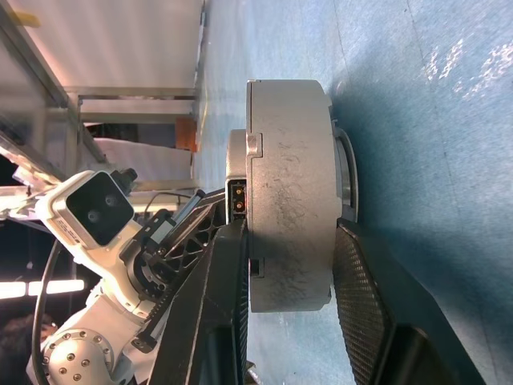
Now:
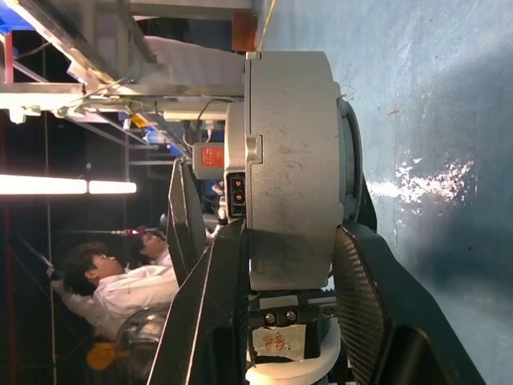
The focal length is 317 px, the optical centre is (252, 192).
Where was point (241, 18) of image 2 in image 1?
[183, 122]
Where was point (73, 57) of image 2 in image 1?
[19, 163]
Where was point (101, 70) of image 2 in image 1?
[48, 173]
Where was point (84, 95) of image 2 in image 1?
[29, 196]
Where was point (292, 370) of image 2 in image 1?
out of view
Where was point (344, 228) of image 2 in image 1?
on the gripper
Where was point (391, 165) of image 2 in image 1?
hidden
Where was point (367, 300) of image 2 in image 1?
on the gripper
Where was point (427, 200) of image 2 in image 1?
hidden
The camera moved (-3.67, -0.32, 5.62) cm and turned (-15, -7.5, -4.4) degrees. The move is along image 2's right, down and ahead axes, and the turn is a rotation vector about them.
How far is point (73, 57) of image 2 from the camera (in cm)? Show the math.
Match in image 1: (19, 163)
Lens distortion: small
With the camera's turn undone = (19, 163) rotated by (15, 7.5, 4.4) degrees = (71, 65)
Disparity in y = 65 - 57 = 8 px, too small to triangulate
Depth ~ 71.8 cm
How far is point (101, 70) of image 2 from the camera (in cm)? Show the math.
Match in image 1: (48, 173)
Lens distortion: small
With the camera's turn undone = (48, 173) rotated by (15, 7.5, 4.4) degrees = (98, 77)
Disparity in y = 77 - 70 = 7 px, too small to triangulate
Depth ~ 77.9 cm
